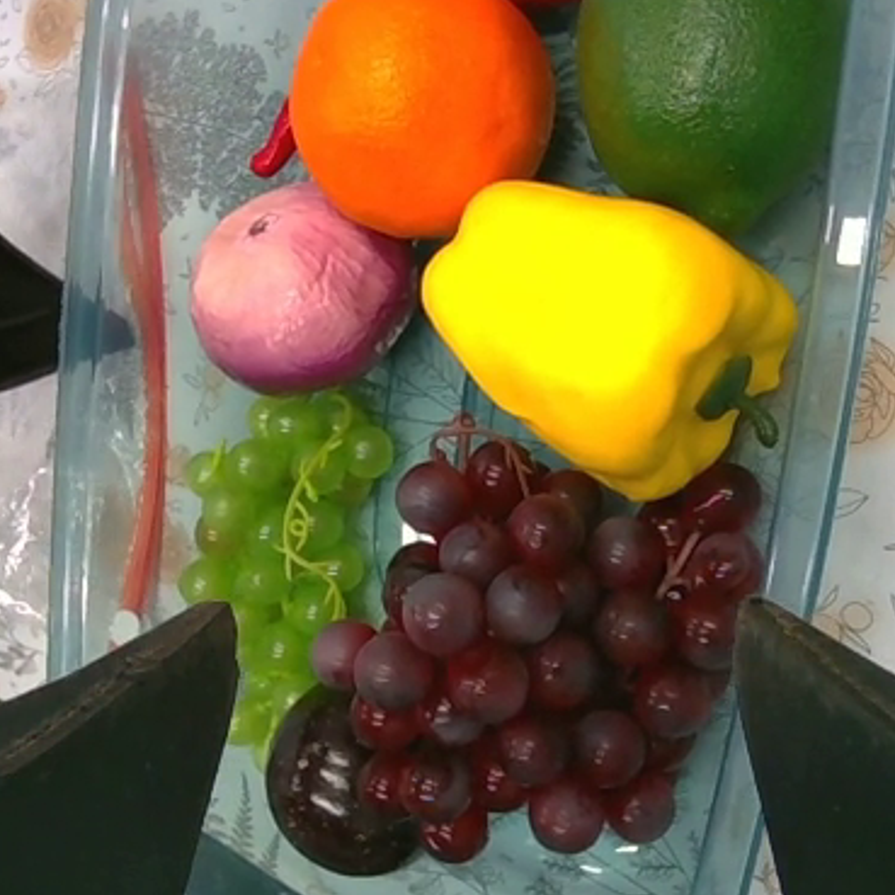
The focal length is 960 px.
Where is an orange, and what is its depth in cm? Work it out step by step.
Position in the image: (425, 88)
Edge pixels: (311, 172), (523, 18)
Span in pixels = sqrt((523 - 311)^2 + (172 - 18)^2) = 262 px
Real span ≈ 7.2 cm
Distance from the camera = focal length * real span / span in pixels = 960 * 7.2 / 262 = 26.4 cm
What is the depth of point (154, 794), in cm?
11.2
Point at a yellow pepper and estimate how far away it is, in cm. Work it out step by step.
Position in the image: (607, 318)
Edge pixels: (540, 437), (693, 222)
Span in pixels = sqrt((693 - 540)^2 + (437 - 222)^2) = 264 px
Real span ≈ 6.2 cm
Distance from the camera = focal length * real span / span in pixels = 960 * 6.2 / 264 = 22.5 cm
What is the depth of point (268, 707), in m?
0.341
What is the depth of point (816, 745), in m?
0.111
